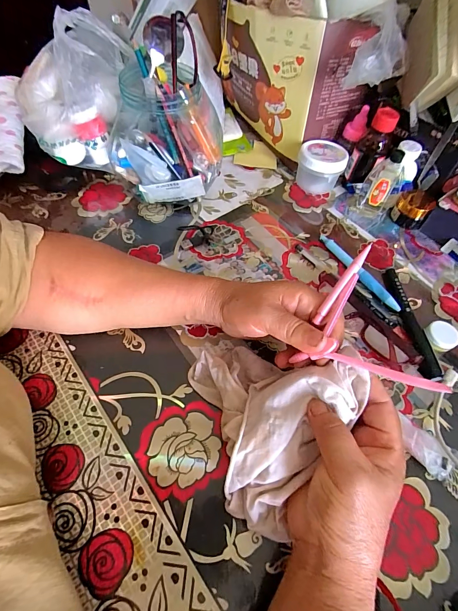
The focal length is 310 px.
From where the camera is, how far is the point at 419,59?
0.34m

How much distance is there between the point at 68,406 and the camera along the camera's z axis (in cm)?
27.9

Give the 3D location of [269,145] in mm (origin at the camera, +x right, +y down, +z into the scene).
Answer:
(66, -259, 499)

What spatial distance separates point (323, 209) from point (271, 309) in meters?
0.26

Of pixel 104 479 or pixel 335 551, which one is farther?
pixel 104 479

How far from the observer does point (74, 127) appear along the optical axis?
0.38 metres

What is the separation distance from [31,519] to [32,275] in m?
0.19

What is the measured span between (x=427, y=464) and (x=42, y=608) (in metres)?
0.28

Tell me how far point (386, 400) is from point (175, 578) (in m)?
0.20

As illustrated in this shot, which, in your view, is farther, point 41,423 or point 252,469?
point 41,423

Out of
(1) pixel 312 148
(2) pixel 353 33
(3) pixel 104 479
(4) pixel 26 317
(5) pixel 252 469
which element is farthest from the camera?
(1) pixel 312 148

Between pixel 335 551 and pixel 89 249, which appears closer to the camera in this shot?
pixel 335 551

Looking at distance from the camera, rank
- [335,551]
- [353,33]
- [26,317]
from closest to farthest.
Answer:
1. [335,551]
2. [26,317]
3. [353,33]

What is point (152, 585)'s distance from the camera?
0.708 ft

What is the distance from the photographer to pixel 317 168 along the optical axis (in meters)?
0.42

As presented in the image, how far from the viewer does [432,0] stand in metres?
0.32

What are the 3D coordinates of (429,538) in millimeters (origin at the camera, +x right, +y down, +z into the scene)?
(154, 179, 236)

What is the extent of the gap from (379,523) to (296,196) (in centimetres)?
39.3

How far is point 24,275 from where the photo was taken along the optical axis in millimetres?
269

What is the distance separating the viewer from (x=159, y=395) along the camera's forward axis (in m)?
0.29

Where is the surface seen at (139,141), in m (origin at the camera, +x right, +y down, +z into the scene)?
(-0.112, -0.205, 0.384)

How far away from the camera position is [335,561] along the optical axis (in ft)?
0.58

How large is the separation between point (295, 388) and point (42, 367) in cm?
24.1
